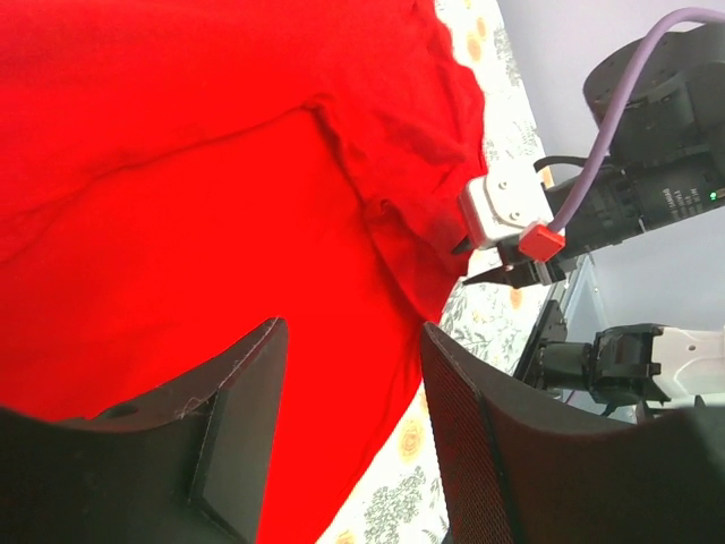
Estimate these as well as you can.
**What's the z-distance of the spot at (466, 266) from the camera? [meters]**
0.432 m.

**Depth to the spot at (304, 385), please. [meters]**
0.304 m.

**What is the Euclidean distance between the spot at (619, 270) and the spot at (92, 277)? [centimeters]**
81.9 cm.

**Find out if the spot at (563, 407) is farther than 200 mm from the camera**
Nope.

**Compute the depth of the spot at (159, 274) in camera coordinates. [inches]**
9.3 in.

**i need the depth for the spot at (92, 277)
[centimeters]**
21.4 cm.

